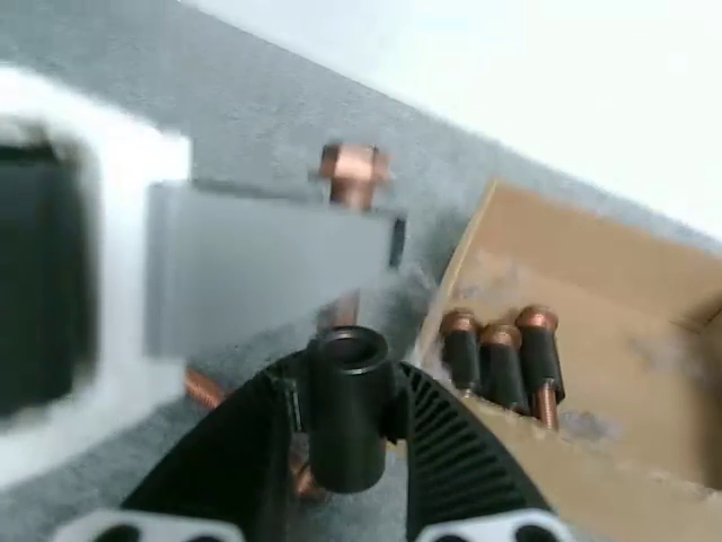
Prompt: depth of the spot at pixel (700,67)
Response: 35.4cm

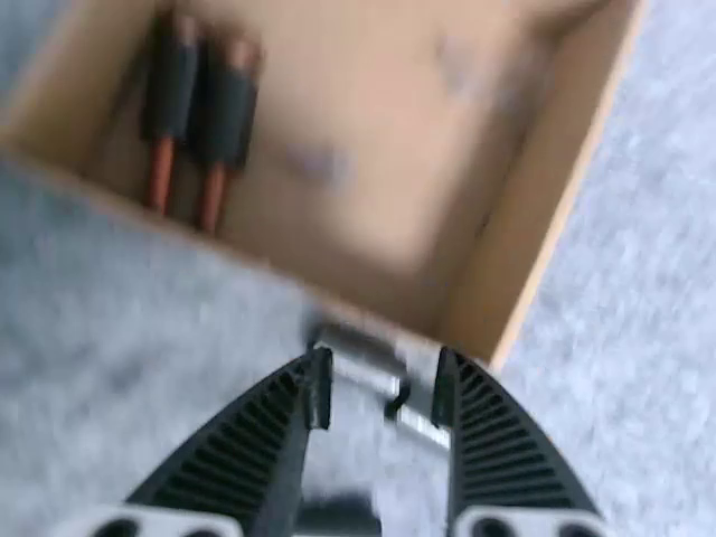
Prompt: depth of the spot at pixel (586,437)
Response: 22.3cm

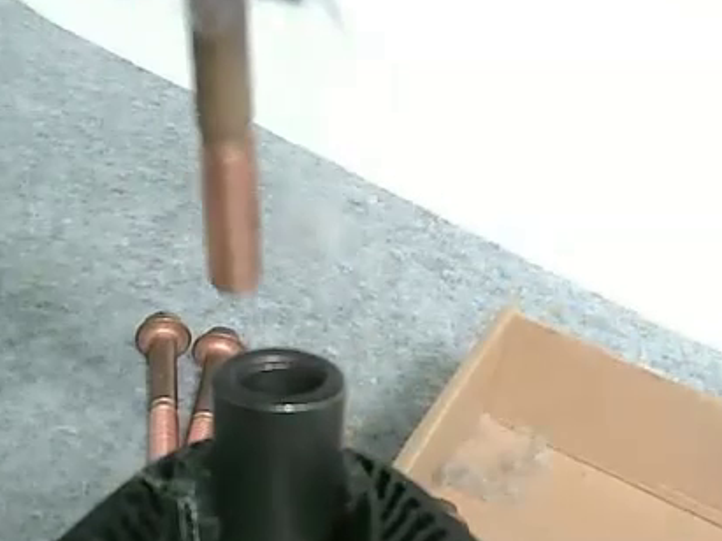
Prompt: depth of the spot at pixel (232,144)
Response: 13.9cm

